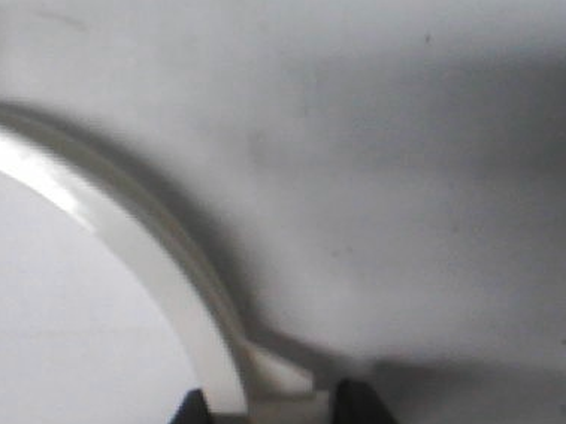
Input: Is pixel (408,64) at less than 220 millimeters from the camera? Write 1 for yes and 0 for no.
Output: 1
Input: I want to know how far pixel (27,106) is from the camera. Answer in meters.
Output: Depth: 0.128 meters.
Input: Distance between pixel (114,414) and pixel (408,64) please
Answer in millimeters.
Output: I get 81 millimeters.
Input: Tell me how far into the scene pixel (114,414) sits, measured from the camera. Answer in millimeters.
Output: Somewhere near 132 millimeters.
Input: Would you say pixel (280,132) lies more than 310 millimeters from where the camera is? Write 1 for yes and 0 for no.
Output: 0
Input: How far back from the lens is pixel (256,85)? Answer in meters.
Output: The camera is 0.127 meters from pixel (256,85).
